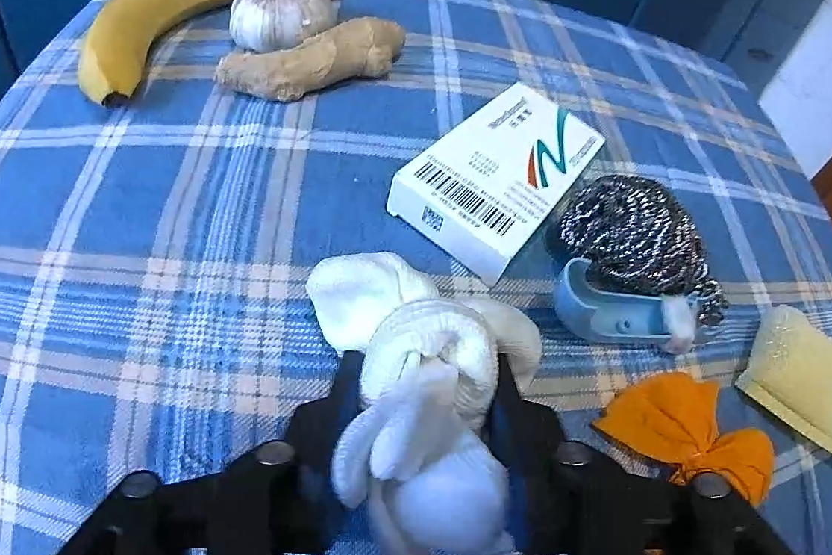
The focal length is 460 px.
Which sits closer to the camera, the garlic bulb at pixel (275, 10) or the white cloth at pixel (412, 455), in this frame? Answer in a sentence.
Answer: In the comparison between the garlic bulb at pixel (275, 10) and the white cloth at pixel (412, 455), the closer to the camera is the white cloth.
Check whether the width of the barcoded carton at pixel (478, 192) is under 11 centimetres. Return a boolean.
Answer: True
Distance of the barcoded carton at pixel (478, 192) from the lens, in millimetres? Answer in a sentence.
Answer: Relative to the camera, the barcoded carton at pixel (478, 192) sits at a depth of 158 millimetres.
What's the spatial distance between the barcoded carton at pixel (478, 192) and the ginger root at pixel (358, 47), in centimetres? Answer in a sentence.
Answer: The actual distance between the barcoded carton at pixel (478, 192) and the ginger root at pixel (358, 47) is close to 9.6 centimetres.
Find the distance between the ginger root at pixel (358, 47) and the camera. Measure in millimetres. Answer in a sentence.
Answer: The range from the camera to the ginger root at pixel (358, 47) is 196 millimetres.
